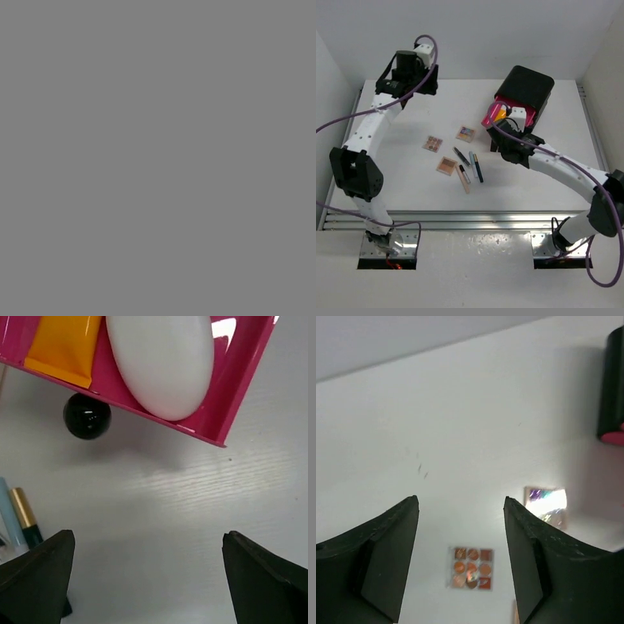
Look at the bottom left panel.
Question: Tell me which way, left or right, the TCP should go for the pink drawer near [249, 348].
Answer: right

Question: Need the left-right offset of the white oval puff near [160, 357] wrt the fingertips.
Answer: 0.3 inches to the right

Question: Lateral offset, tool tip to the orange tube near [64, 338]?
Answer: 2.1 inches to the left

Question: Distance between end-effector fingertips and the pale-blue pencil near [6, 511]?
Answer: 8.1 inches

